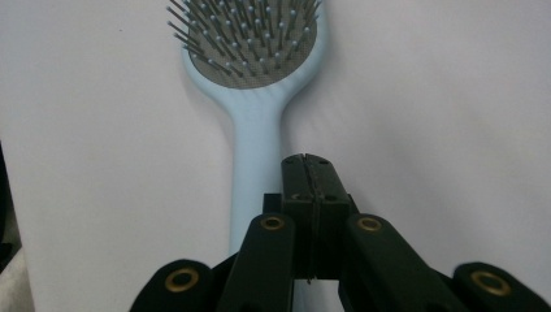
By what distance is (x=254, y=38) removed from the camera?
101 mm

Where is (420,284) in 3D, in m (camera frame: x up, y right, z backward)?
(-0.023, 0.026, -0.051)

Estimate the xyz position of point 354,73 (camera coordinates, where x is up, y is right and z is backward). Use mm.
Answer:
(42, 41, -145)

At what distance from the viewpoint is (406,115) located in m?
0.138

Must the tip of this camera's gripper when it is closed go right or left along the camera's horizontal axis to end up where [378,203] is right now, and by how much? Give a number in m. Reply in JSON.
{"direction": "right", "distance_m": 0.038}

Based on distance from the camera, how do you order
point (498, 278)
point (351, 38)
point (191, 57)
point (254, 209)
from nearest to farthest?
point (498, 278) < point (254, 209) < point (191, 57) < point (351, 38)

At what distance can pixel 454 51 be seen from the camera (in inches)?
5.74

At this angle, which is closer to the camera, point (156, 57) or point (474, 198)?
point (474, 198)

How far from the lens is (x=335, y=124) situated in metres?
0.139

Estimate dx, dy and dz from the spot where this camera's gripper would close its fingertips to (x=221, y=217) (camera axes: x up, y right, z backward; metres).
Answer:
(-0.022, -0.034, -0.018)

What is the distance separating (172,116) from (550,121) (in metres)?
0.183

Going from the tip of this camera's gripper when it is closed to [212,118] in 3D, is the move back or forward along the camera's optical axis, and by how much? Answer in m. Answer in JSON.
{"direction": "forward", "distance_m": 0.031}

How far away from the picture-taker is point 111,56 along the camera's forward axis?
0.512ft

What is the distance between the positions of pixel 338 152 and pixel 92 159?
0.399 feet

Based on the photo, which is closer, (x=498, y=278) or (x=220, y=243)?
(x=498, y=278)

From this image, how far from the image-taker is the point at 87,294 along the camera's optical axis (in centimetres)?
12.4

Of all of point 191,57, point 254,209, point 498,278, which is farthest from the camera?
point 191,57

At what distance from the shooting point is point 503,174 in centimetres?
12.8

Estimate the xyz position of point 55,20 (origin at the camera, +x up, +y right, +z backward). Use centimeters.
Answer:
(8.0, -12.9, -16.5)

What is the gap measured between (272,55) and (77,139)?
11.2 cm

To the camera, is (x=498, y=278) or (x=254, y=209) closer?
(x=498, y=278)

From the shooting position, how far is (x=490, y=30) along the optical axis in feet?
0.485

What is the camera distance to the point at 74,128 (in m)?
0.146

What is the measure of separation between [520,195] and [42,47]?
0.257m

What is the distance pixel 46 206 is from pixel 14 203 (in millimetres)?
16

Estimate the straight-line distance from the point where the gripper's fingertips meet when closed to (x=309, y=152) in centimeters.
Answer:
2.6

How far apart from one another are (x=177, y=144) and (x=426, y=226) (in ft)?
0.400
